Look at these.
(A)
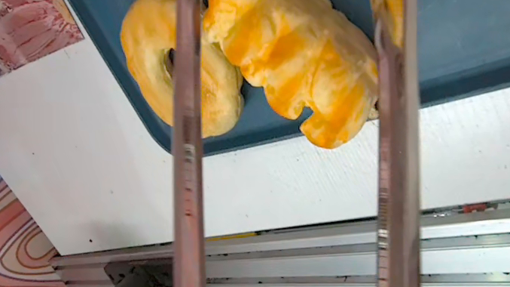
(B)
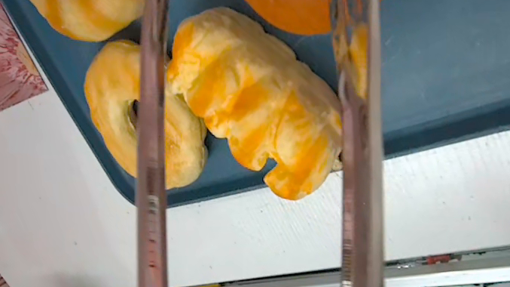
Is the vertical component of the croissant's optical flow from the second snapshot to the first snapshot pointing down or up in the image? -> Up.
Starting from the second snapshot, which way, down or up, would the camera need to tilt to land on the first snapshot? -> Down.
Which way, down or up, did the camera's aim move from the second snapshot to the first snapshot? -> Down.
